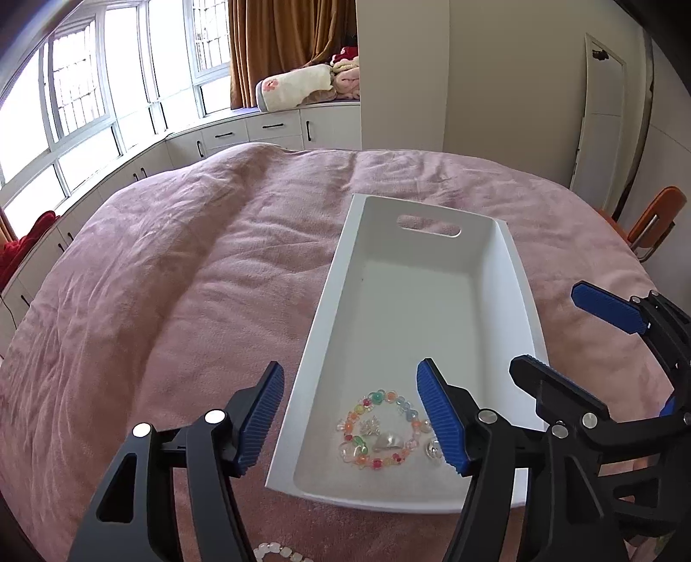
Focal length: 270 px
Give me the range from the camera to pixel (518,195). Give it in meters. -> ~0.469 m
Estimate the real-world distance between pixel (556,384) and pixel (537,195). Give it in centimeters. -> ~61.7 cm
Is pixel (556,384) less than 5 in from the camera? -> Yes
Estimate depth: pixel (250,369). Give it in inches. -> ~9.6 in
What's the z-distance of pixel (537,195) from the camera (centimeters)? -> ~48.3 cm
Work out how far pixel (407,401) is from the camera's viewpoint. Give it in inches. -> ~9.3 in
